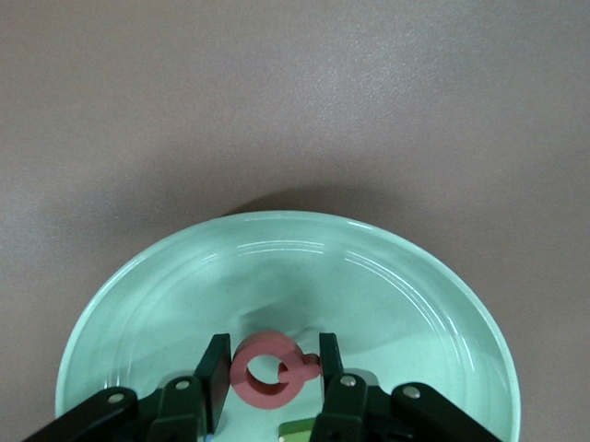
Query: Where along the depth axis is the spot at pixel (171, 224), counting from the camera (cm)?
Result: 15.9 cm
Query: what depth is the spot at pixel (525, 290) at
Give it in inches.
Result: 6.4 in
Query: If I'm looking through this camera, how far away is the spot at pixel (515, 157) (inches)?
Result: 5.9 in
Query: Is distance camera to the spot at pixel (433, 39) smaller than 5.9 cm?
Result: No
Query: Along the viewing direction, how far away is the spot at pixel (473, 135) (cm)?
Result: 14.8 cm
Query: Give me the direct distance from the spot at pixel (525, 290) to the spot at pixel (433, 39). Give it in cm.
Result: 11.8 cm
